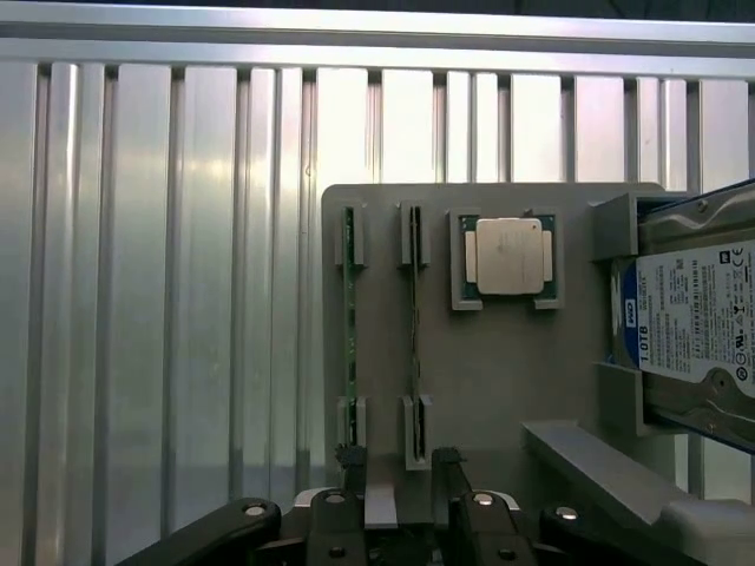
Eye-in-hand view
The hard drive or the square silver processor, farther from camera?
the square silver processor
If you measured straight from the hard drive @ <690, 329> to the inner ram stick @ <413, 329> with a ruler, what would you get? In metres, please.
0.134 metres
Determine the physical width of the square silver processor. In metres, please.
0.037 metres
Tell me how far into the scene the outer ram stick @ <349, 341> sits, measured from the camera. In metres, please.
0.251 metres
